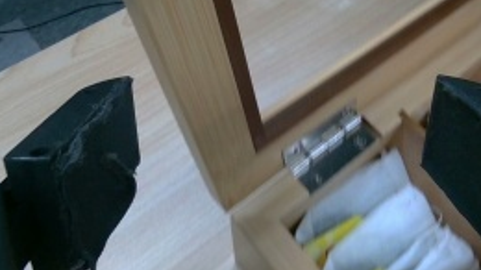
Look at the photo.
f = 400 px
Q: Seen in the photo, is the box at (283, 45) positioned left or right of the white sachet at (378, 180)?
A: left
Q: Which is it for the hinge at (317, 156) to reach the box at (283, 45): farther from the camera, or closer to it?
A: farther
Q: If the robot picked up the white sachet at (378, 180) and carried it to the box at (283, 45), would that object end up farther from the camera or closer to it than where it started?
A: farther
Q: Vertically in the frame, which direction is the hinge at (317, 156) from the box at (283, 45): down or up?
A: down
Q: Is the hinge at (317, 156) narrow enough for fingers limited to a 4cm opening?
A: yes
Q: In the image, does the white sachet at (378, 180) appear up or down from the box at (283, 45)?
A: down
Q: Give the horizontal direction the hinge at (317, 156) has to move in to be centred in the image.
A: left
